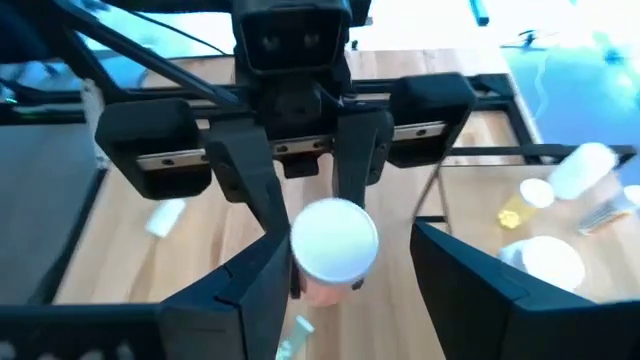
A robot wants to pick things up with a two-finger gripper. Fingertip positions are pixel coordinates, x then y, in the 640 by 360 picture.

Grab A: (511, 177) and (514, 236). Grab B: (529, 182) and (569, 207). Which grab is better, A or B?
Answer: A

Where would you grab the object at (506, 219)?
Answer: [[500, 190], [546, 224]]

